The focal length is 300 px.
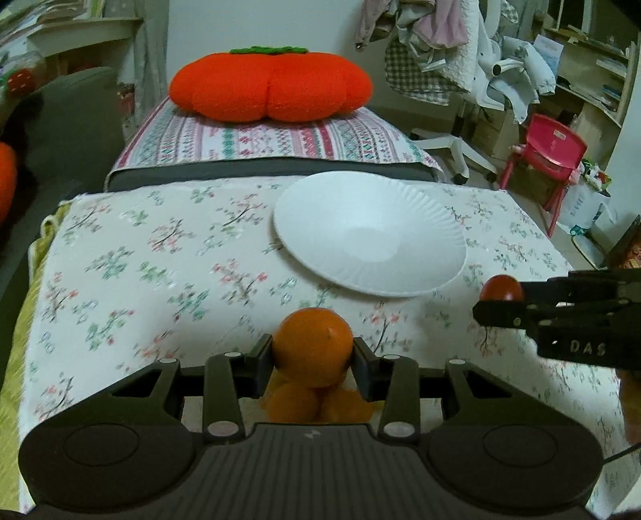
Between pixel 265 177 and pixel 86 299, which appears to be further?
pixel 265 177

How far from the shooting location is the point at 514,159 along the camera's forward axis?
3.590 ft

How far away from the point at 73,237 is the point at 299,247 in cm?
26.6

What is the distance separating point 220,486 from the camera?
0.138 ft

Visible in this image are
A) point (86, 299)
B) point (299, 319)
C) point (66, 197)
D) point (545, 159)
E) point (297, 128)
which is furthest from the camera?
point (545, 159)

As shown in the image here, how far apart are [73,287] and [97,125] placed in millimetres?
328

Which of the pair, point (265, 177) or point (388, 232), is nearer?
point (388, 232)

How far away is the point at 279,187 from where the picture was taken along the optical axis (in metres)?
0.386

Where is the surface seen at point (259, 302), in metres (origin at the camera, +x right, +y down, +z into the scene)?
(-0.047, 0.026, 0.265)

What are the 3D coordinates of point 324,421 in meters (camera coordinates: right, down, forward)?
(0.009, 0.100, 0.184)

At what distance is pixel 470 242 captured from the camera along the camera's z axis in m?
0.379

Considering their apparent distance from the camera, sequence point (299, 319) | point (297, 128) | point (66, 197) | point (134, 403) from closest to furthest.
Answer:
1. point (134, 403)
2. point (299, 319)
3. point (66, 197)
4. point (297, 128)

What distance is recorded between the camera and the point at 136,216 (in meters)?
0.310

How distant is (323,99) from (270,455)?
1.463 feet

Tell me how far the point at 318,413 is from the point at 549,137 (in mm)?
1382

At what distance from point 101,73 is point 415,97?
1.148m

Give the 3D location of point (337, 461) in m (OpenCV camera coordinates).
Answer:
(0.005, 0.037, 0.050)

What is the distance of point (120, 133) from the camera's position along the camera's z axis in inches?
17.95

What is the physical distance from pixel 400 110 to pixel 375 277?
192.0 centimetres

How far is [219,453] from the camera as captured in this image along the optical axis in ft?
0.167

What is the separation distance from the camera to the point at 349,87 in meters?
0.407

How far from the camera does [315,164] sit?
1.383ft
